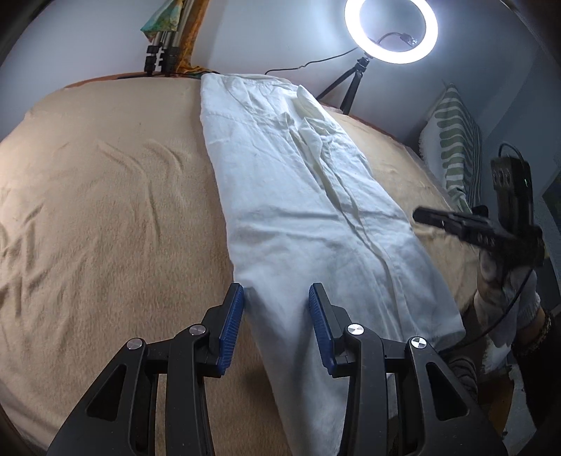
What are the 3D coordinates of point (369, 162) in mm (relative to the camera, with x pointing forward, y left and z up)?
(335, -160, 120)

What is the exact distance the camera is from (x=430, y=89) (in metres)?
0.568

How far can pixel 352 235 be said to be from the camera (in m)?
0.185

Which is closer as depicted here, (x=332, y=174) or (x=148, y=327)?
(x=148, y=327)

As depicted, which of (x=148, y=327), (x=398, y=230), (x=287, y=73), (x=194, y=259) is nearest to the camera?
(x=148, y=327)

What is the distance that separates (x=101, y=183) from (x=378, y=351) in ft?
0.678

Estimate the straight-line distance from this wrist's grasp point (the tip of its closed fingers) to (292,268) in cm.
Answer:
2.0

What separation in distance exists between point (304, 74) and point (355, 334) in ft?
2.045

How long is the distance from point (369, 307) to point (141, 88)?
0.431m

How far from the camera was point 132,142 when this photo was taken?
167mm

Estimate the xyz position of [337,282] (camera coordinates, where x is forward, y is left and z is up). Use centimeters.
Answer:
(15.1, -4.5, -3.7)

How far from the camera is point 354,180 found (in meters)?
0.247

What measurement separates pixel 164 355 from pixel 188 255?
0.075m

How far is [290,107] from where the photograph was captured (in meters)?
0.339

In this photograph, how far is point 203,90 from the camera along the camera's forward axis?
272mm

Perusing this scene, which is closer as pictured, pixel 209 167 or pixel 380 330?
pixel 380 330

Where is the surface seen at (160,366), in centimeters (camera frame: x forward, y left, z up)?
(6.1, 4.4, -5.0)

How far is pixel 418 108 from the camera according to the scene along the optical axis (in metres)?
0.651

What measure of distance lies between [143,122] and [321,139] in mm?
236

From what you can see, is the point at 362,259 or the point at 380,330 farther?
the point at 362,259

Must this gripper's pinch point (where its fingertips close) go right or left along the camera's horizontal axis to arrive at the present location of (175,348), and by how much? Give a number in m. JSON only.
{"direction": "left", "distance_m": 0.037}

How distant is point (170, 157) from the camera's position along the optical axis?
17.1cm

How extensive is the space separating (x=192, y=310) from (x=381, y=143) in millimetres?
556

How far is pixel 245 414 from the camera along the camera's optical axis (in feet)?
0.278

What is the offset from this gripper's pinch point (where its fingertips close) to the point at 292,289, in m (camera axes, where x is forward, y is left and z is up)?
(0.002, -0.010, -0.001)

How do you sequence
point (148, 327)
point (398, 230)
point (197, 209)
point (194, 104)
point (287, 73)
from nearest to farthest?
point (148, 327)
point (197, 209)
point (398, 230)
point (194, 104)
point (287, 73)

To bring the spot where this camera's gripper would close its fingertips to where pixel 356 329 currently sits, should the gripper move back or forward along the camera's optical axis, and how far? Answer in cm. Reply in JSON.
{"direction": "back", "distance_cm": 5.5}
